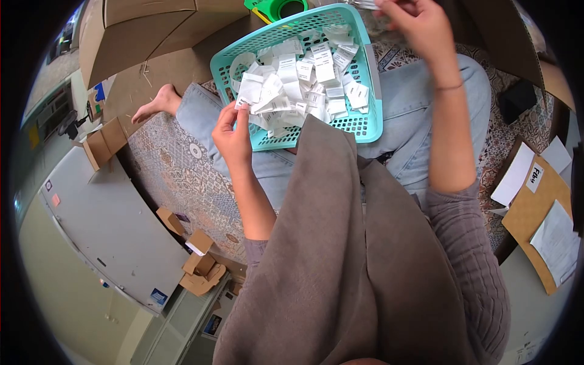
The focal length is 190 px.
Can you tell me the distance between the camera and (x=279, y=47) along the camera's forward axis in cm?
31.8

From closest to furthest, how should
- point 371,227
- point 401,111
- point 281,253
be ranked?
1. point 281,253
2. point 371,227
3. point 401,111

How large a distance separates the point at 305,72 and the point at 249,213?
284mm

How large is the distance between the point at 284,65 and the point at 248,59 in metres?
0.113

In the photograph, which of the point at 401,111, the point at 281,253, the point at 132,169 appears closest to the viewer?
the point at 281,253

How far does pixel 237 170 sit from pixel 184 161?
652mm

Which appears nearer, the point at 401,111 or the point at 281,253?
the point at 281,253

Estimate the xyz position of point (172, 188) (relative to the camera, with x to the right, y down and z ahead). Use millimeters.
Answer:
(-821, -11, 991)

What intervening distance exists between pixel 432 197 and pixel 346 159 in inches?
6.11

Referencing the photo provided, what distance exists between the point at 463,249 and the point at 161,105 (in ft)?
2.728

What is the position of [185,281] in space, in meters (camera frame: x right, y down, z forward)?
(-1.217, 0.951, 1.505)

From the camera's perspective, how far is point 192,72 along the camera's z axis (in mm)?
426

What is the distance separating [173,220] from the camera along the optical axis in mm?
1305

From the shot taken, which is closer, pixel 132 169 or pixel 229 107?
pixel 229 107

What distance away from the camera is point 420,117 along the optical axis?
0.241 m

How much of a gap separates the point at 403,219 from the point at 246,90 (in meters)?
0.286

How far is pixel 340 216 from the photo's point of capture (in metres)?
0.184

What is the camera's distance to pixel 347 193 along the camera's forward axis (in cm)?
20.5

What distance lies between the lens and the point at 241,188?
0.290 meters

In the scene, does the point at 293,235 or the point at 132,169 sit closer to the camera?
the point at 293,235

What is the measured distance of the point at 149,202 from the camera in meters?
1.288

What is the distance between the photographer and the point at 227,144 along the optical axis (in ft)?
0.832

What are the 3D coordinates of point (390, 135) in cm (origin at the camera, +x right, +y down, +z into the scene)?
(16.7, -10.2, 31.4)
